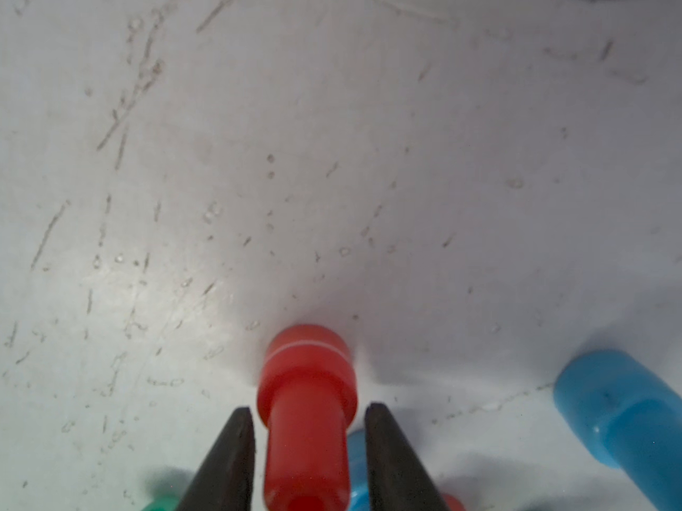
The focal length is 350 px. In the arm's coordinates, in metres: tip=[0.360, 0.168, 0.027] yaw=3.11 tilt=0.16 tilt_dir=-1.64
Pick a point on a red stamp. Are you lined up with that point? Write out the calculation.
Red stamp: pixel (302, 434)
Going straight down, the gripper lands at: (310, 425)
Offset right in the image: about -0.002 m
Offset up in the image: about 0.015 m, after correcting for the viewing angle (in raw pixels, the point is below the landing spot)
Image right, in the arm's axes = (cos(yaw), sin(yaw)) = (cos(3.11), sin(3.11)) = (-1.000, 0.032)
Image up, in the arm's axes = (-sin(yaw), cos(yaw)) = (-0.032, -1.000)
Move = offset right * image right + offset up * image up = -0.002 * (-1.000, 0.032) + 0.015 * (-0.032, -1.000) = (0.002, -0.015) m
Target = tip + move = (0.360, 0.168) + (0.002, -0.015) = (0.362, 0.153) m
Distance to move = sqrt(0.002^2 + (-0.015)^2) = 0.015 m
Lined up (within 0.02 m)? 0.015 < 0.02, so yes
